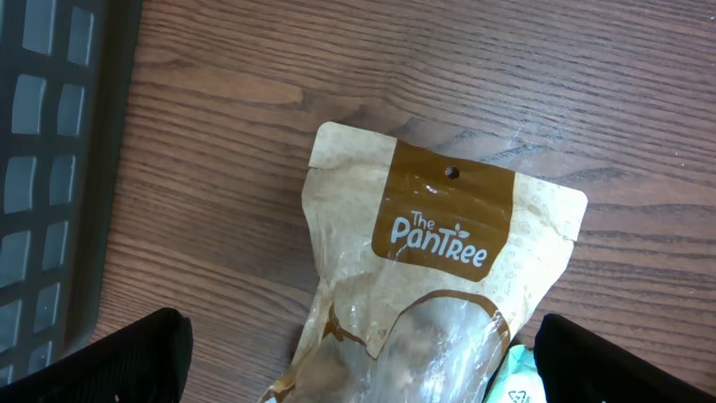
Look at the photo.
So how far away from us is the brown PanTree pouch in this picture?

182 millimetres

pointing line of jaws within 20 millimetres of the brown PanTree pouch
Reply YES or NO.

NO

